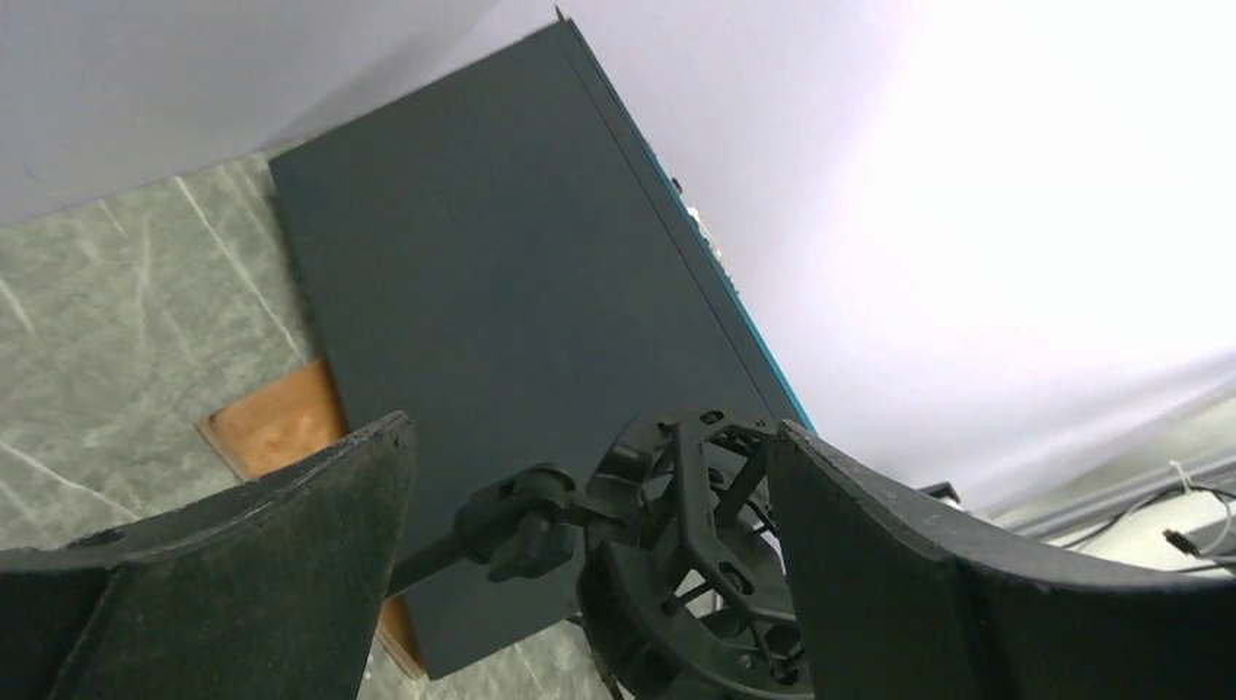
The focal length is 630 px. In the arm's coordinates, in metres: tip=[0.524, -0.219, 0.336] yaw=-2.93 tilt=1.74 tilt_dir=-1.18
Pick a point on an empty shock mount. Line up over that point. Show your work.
Empty shock mount: pixel (701, 568)
Going straight down, the gripper lands: below the image
Gap right in the image ≈ 0.049 m
Gap up in the image ≈ -0.010 m (measured in the arm's xy plane; from this camera angle, the point appears above the landing spot)
Image right, in the arm's axes = (cos(yaw), sin(yaw)) = (cos(-2.93), sin(-2.93)) = (-0.978, -0.210)
Image up, in the arm's axes = (-sin(yaw), cos(yaw)) = (0.210, -0.978)
Move = gap right × image right + gap up × image up = 0.049 × (-0.978, -0.210) + (-0.010) × (0.210, -0.978) = (-0.050, -0.001) m
Goal = tip + move = (0.524, -0.219) + (-0.050, -0.001) = (0.474, -0.220) m
Length of the move = √((-0.050)² + (-0.001)²) = 0.050 m
Lined up before the move (within 0.02 m)? 0.050 ≥ 0.02, so no
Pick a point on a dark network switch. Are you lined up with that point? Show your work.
Dark network switch: pixel (497, 336)
Going straight down, the gripper lands: below the image
Gap right in the image ≈ 0.060 m
Gap up in the image ≈ 0.264 m
Image right, in the arm's axes = (cos(yaw), sin(yaw)) = (cos(-2.93), sin(-2.93)) = (-0.978, -0.210)
Image up, in the arm's axes = (-sin(yaw), cos(yaw)) = (0.210, -0.978)
Move = gap right × image right + gap up × image up = 0.060 × (-0.978, -0.210) + 0.264 × (0.210, -0.978) = (-0.003, -0.271) m
Goal = tip + move = (0.524, -0.219) + (-0.003, -0.271) = (0.521, -0.490) m
Length of the move = √((-0.003)² + (-0.271)²) = 0.271 m
Lined up (within 0.02 m)? 0.271 ≥ 0.02, so no
